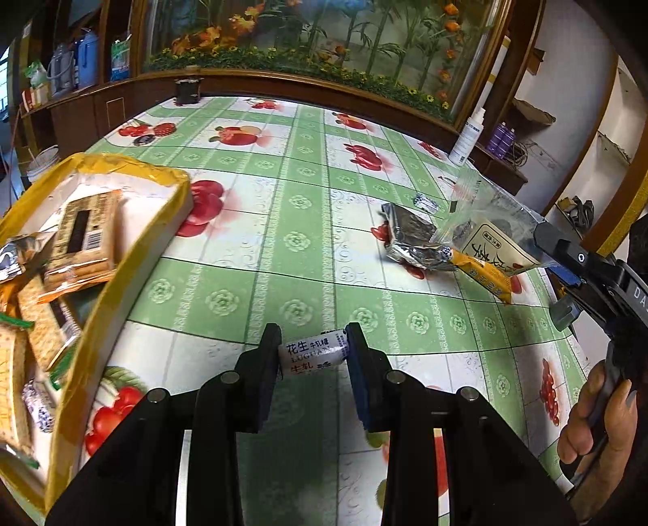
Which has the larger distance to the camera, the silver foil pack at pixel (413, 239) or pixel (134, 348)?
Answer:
silver foil pack at pixel (413, 239)
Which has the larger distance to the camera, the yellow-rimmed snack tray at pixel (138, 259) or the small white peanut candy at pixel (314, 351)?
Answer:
yellow-rimmed snack tray
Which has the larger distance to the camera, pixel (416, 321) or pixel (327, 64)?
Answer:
pixel (327, 64)
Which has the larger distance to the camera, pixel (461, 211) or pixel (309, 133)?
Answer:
pixel (309, 133)
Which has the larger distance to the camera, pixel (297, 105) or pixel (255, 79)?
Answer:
pixel (255, 79)
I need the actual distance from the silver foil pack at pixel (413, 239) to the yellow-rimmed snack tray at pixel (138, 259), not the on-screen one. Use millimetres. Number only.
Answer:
224
